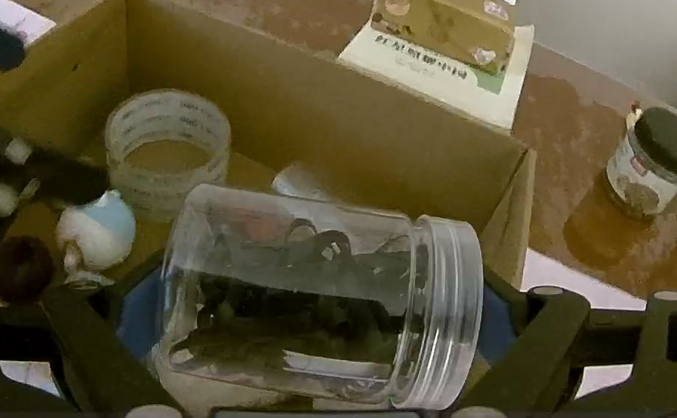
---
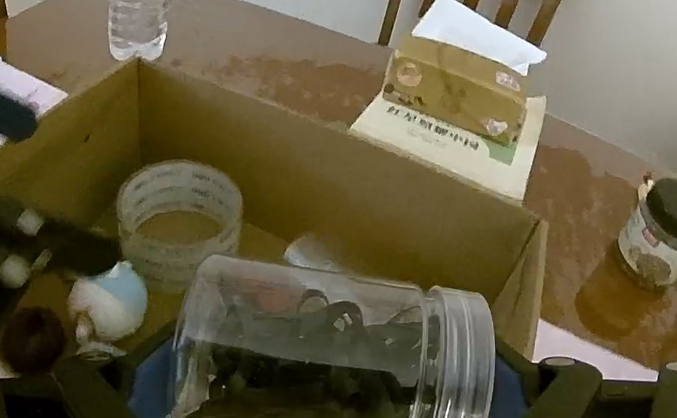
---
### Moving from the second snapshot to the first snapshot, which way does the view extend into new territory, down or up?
Down.

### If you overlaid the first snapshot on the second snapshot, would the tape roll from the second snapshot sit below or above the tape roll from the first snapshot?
Below.

